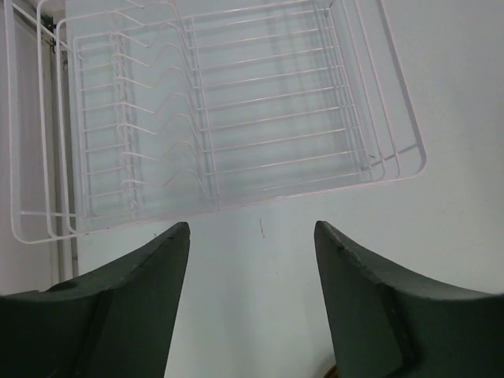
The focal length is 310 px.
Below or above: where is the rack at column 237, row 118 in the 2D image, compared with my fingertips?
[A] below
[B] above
B
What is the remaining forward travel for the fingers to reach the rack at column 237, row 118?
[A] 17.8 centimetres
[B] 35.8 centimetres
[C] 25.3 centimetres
C
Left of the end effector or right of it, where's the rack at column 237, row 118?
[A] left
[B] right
A
